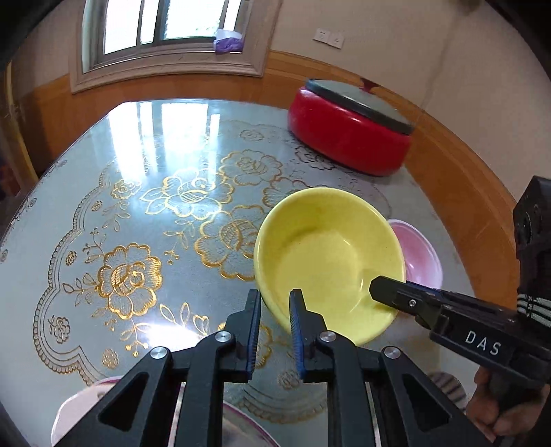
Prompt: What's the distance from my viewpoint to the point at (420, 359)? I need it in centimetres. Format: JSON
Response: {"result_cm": 19.3}

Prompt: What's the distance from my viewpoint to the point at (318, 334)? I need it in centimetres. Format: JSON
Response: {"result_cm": 7.7}

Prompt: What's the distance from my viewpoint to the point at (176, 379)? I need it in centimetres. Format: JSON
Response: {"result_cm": 6.0}

